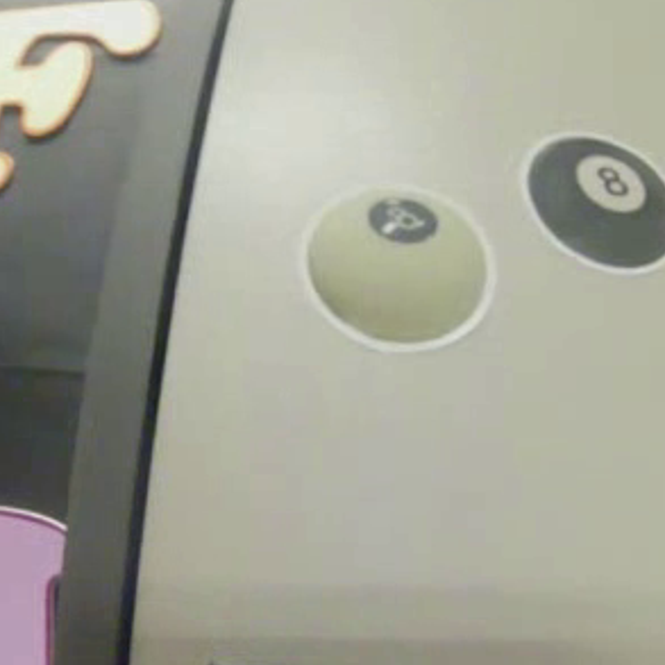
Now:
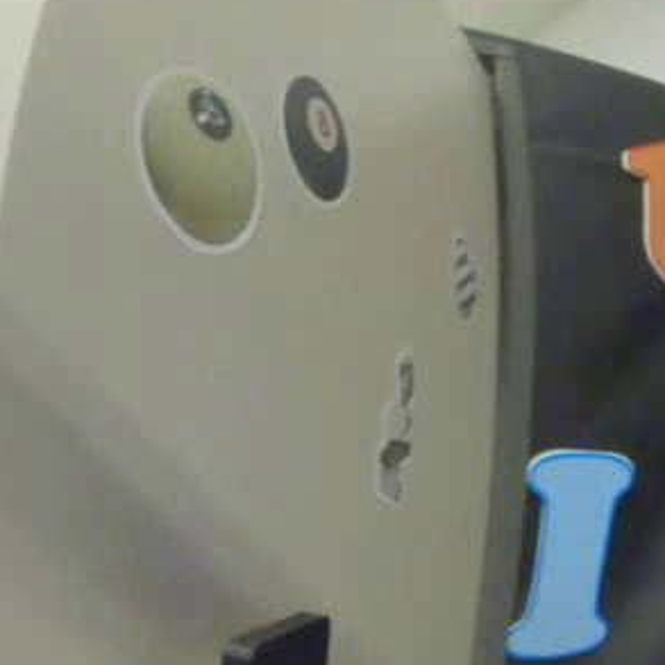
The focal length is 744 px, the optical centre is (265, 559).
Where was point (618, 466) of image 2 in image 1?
out of view
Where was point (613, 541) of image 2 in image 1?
out of view
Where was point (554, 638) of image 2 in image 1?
out of view
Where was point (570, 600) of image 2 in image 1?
out of view
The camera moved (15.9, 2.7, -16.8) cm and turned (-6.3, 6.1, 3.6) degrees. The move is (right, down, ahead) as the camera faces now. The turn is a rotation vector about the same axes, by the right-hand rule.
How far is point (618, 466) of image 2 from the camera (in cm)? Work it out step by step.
Same point in image 1: out of view, so can't triangulate
Depth by eye ≈ 97.5 cm
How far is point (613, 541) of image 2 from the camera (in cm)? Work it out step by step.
Same point in image 1: out of view, so can't triangulate
Depth by eye ≈ 100.1 cm
